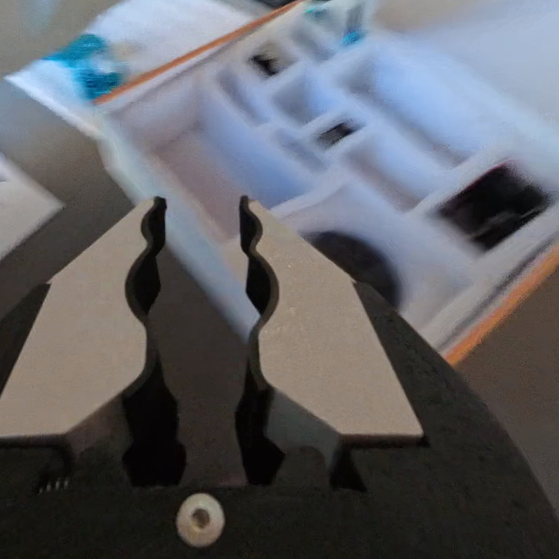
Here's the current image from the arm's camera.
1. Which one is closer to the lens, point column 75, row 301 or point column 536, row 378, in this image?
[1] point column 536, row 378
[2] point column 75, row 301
[2] point column 75, row 301
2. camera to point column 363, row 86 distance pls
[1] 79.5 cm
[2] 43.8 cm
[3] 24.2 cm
[2] 43.8 cm
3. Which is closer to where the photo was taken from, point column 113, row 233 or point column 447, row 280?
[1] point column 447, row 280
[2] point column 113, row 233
[2] point column 113, row 233
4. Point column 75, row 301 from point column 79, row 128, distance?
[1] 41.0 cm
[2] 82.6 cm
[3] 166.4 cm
[1] 41.0 cm
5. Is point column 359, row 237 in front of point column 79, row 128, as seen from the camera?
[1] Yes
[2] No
[1] Yes
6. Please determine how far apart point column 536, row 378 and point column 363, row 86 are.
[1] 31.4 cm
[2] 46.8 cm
[1] 31.4 cm
